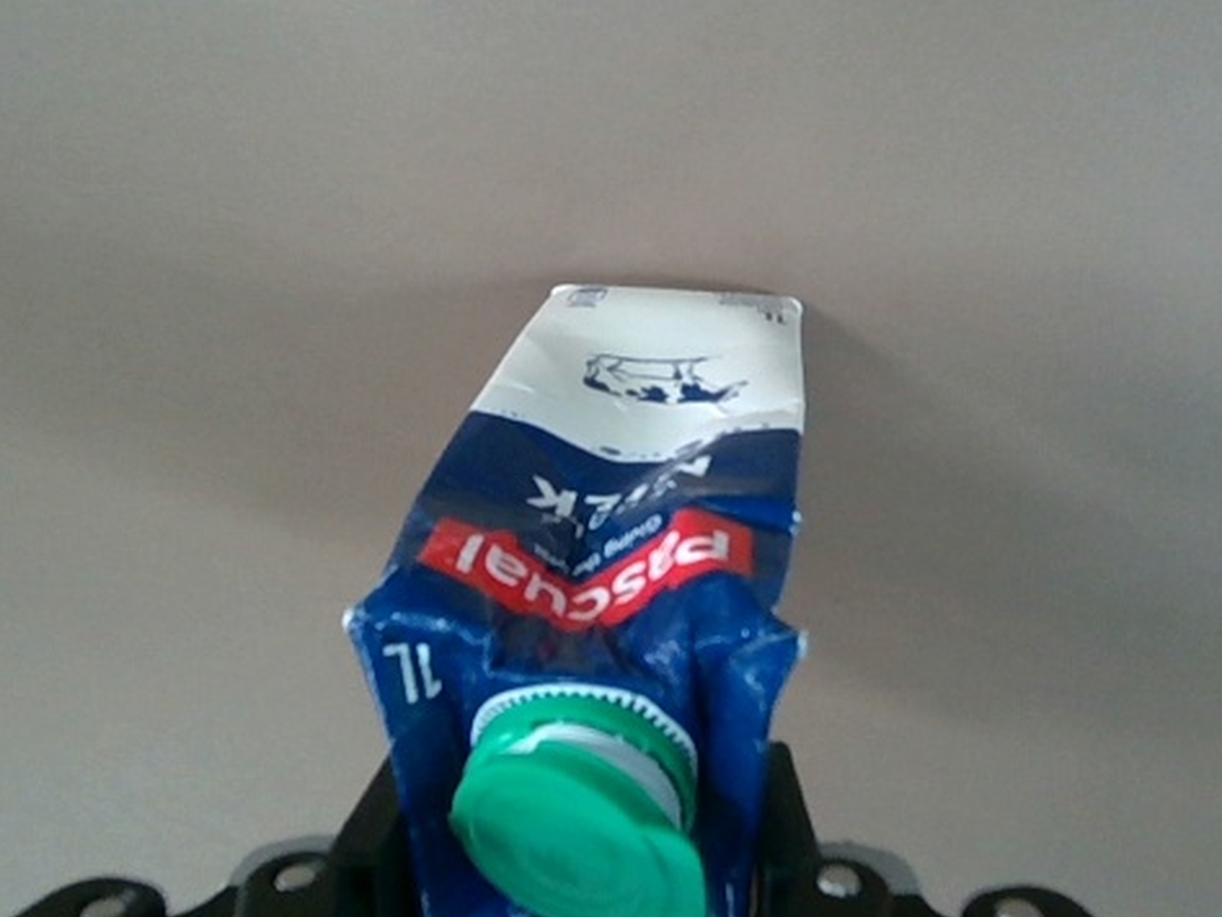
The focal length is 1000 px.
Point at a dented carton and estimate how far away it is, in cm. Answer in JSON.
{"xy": [611, 559], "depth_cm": 14.6}
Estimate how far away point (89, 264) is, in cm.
32.1
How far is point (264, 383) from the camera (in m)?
0.331
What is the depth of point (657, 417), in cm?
19.1
